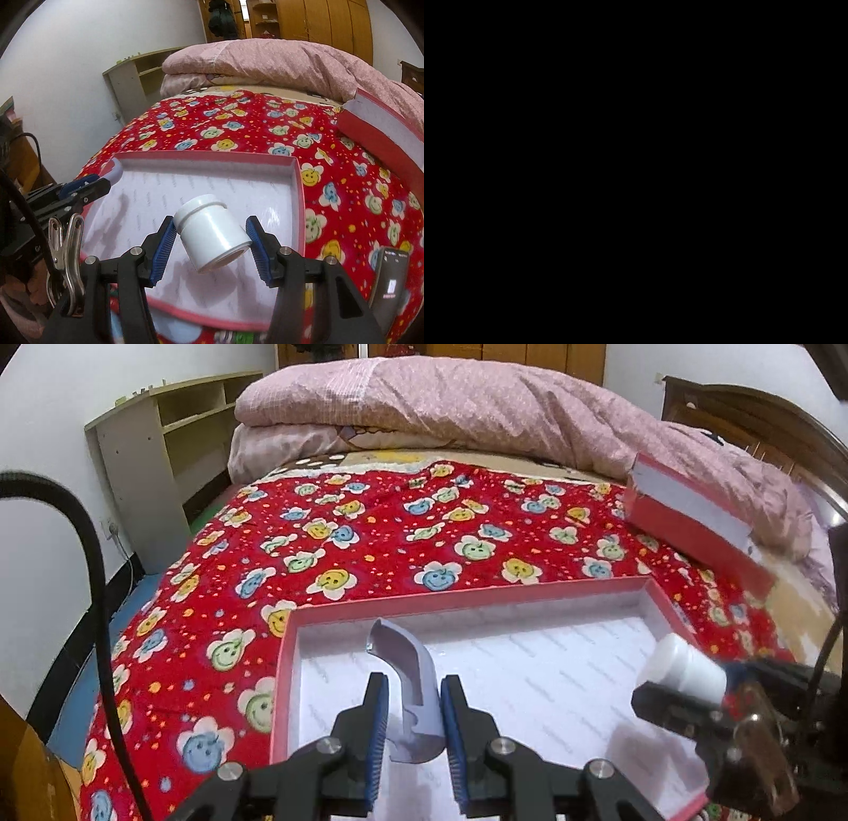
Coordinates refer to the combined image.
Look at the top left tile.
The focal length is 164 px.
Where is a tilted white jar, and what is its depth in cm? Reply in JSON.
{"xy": [212, 233], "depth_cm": 9.1}
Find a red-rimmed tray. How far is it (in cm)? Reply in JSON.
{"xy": [297, 201], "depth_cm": 15.0}
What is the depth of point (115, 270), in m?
0.060
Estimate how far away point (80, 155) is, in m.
1.022
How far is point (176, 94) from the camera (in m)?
0.693
